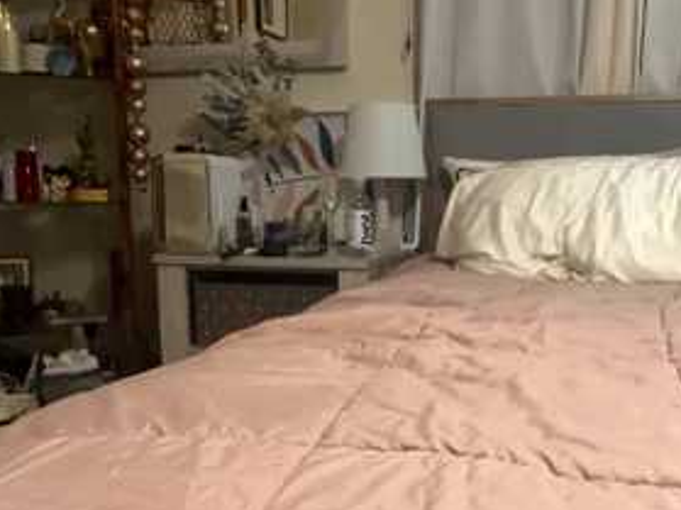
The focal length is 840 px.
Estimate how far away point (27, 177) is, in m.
2.482
